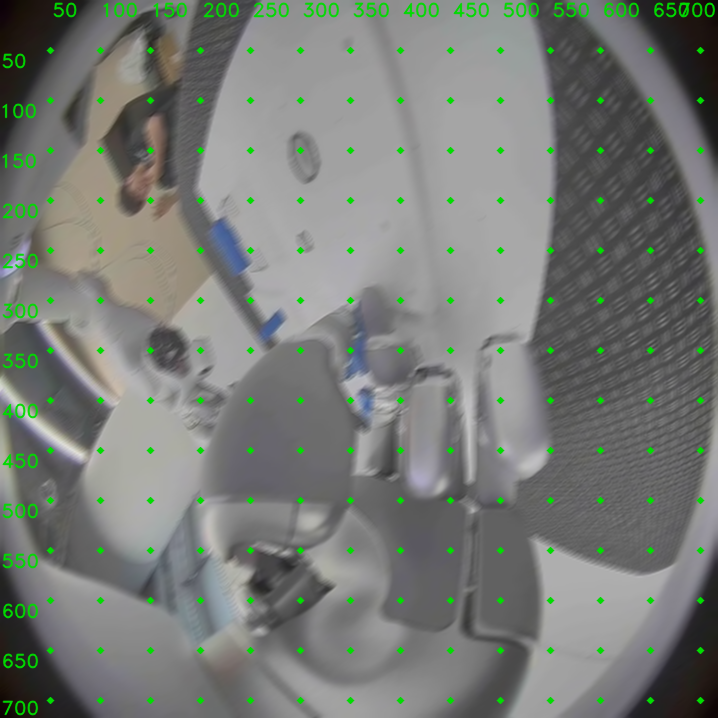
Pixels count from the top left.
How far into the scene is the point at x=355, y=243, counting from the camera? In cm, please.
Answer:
10.7
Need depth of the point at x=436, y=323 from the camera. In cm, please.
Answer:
11.8
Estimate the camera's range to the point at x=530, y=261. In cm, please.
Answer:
6.3
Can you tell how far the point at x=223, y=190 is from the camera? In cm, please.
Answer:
16.4
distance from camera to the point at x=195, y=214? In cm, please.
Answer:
30.6
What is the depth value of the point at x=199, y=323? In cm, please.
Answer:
110.1
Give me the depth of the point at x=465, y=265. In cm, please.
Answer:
8.4
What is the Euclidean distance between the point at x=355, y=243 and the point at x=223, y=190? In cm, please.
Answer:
19.0
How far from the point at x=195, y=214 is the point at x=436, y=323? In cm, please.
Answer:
50.9
